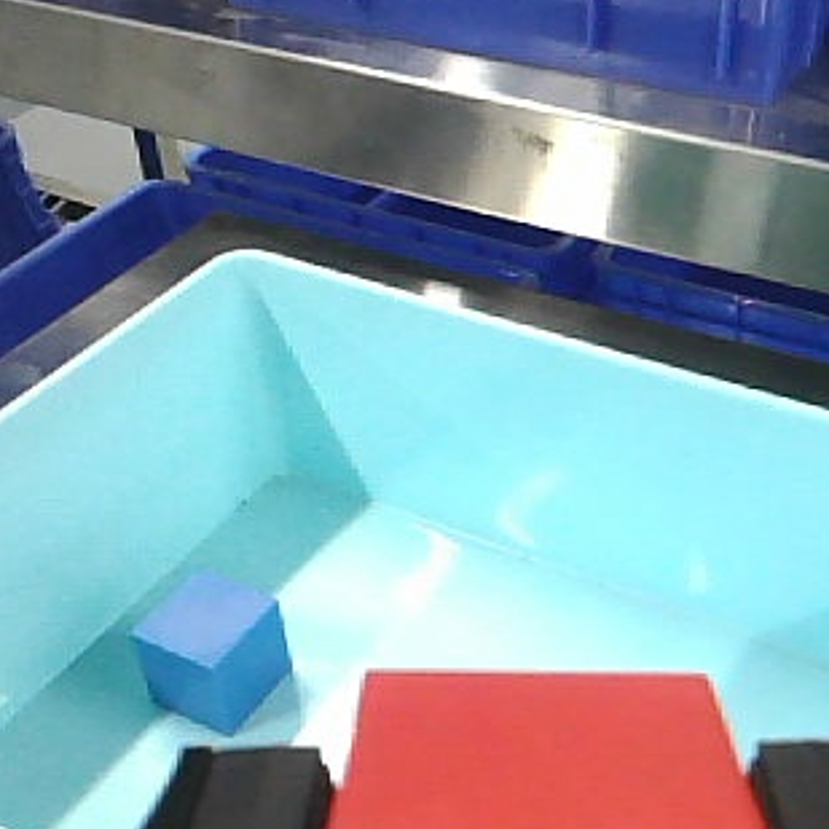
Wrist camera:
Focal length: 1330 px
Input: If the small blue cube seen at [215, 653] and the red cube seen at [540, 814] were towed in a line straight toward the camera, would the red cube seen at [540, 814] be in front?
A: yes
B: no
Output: A
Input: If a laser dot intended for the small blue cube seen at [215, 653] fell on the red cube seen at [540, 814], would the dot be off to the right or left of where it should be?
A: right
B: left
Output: A
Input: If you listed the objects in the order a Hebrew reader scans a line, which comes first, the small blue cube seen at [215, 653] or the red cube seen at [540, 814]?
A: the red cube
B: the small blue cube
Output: A
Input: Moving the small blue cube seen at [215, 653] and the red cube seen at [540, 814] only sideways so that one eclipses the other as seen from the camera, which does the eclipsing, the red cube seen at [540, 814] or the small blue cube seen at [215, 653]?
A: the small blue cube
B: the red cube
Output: B
